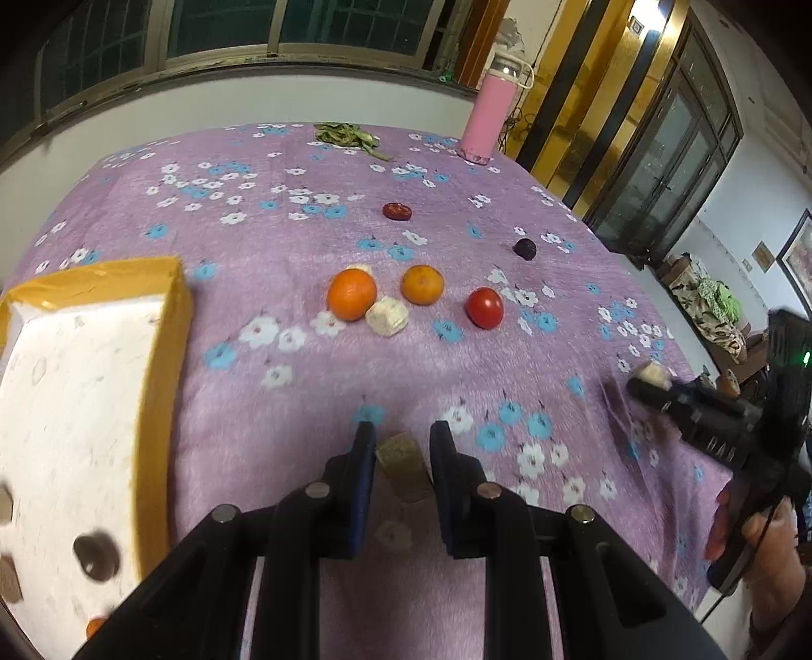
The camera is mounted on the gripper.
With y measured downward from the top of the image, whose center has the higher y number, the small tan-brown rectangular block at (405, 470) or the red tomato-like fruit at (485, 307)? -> the small tan-brown rectangular block
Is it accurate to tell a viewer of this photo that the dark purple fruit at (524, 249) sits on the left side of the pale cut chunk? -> no
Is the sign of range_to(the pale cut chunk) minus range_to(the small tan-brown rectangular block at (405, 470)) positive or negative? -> positive
